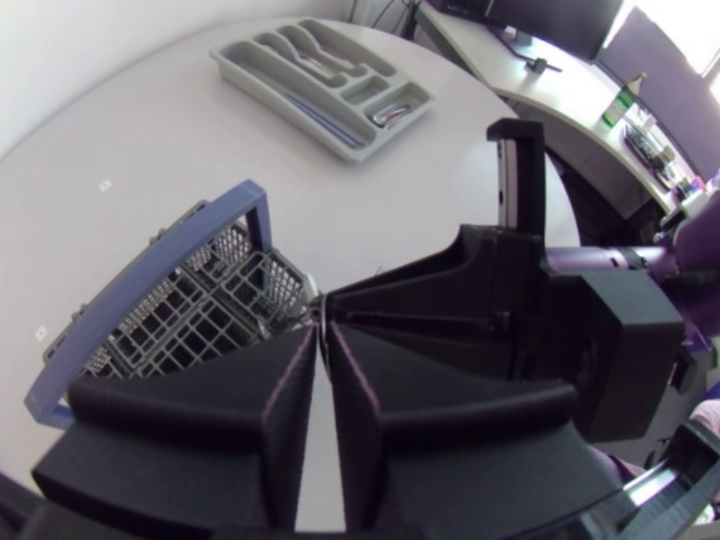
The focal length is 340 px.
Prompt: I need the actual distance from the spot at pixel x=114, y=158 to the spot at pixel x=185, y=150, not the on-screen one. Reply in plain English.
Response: The direct distance between the spot at pixel x=114, y=158 and the spot at pixel x=185, y=150 works out to 0.120 metres.

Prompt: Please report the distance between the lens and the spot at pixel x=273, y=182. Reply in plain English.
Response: The camera depth at the spot at pixel x=273, y=182 is 0.462 metres.

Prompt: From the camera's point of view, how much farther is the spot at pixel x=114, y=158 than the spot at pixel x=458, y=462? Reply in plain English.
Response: Behind the spot at pixel x=458, y=462, at a greater camera distance, sits the spot at pixel x=114, y=158, by 0.363 metres.

